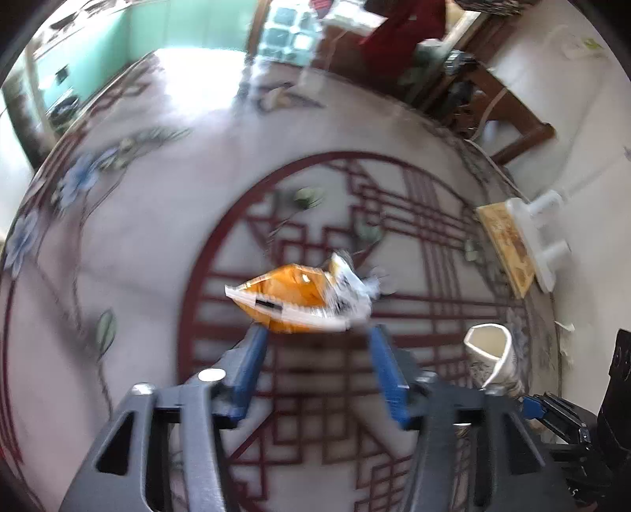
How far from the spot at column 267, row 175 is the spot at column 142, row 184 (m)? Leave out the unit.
0.106
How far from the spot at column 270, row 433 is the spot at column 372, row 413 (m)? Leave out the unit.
0.071
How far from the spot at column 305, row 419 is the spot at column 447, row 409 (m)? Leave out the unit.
0.101
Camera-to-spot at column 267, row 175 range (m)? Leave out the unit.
0.188
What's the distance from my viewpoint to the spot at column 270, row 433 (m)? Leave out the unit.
0.120
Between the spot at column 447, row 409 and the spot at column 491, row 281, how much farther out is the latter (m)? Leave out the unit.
0.187
